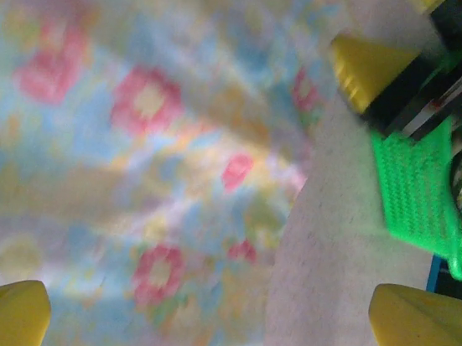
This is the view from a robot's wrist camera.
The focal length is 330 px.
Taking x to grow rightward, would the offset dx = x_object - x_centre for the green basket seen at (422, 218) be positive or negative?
positive

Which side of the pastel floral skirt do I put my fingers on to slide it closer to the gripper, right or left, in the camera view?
left

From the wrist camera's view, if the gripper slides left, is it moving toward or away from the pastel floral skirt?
toward

